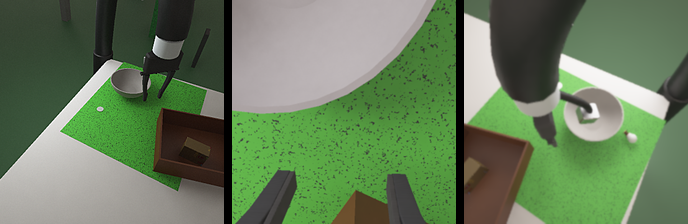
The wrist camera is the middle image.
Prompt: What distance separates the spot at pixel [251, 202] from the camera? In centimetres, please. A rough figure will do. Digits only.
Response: 18

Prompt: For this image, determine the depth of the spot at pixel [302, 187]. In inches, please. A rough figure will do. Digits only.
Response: 7

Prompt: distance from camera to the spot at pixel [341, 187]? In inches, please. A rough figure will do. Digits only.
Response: 7

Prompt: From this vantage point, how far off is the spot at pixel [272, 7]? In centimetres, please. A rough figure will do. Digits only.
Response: 12

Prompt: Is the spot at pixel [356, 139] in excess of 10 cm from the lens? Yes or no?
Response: yes

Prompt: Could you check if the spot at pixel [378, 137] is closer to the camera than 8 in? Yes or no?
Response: yes

